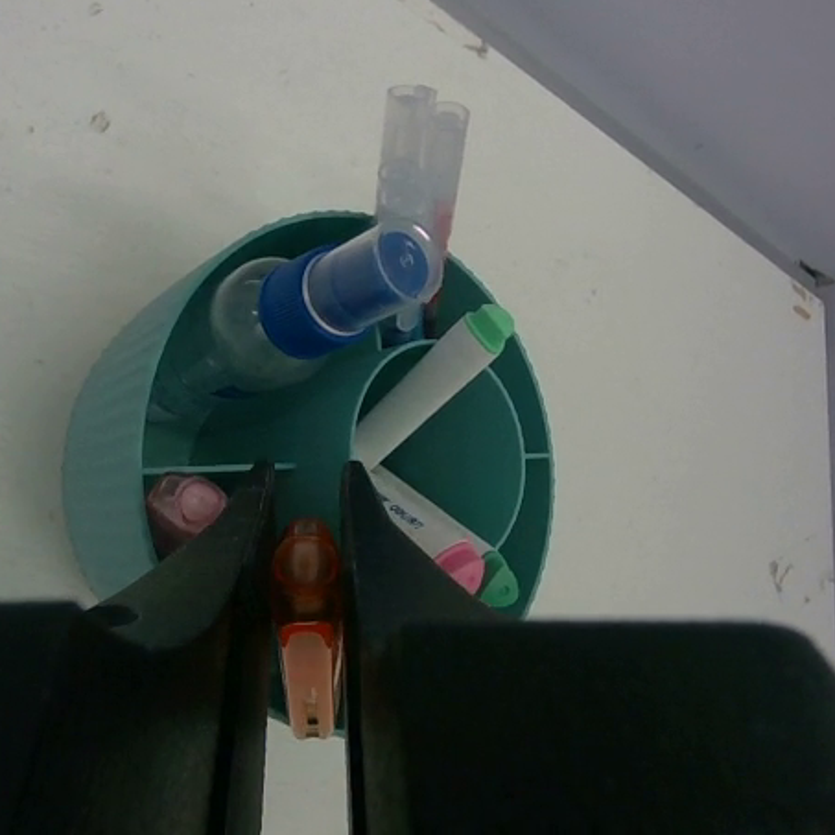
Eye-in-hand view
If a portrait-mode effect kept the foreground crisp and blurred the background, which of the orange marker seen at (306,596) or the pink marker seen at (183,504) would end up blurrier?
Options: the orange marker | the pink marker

the pink marker

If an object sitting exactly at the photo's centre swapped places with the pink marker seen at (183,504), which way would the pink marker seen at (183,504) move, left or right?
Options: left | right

right

